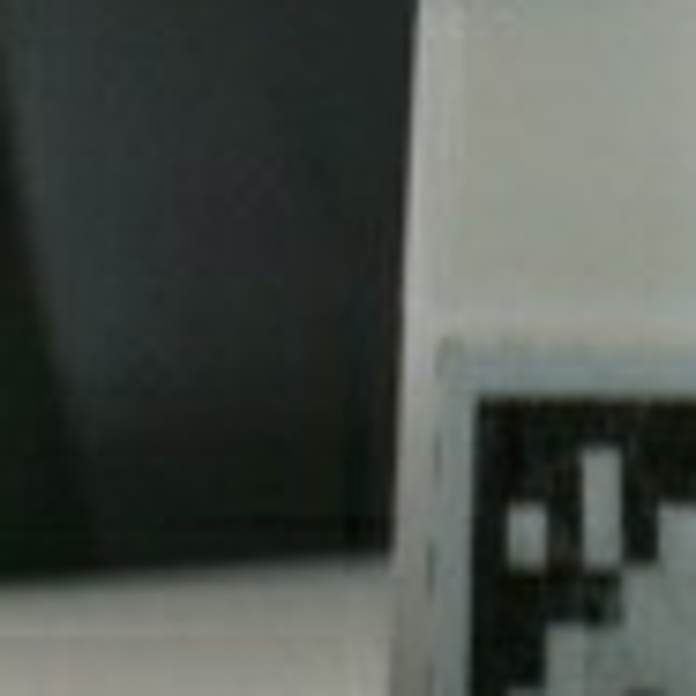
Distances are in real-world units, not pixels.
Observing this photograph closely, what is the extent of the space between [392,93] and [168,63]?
0.039m

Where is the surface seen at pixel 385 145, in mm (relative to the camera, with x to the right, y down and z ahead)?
(6, -20, 205)

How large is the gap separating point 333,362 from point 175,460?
3.5cm

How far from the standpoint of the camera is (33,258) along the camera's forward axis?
0.748 feet

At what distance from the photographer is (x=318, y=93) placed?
0.205m

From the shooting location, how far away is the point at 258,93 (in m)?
0.208

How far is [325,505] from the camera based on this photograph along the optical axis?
0.233 meters

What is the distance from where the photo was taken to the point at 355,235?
21.2 centimetres

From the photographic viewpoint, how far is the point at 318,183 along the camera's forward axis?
210mm

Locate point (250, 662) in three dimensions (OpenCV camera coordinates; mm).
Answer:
(-18, 33, 227)

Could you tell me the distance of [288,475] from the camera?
23.2 cm

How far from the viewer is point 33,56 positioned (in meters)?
0.215

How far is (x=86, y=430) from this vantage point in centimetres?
23.8

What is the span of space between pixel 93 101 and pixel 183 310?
0.027m

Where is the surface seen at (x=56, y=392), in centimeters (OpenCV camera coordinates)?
(-5.4, 0.5, 23.7)
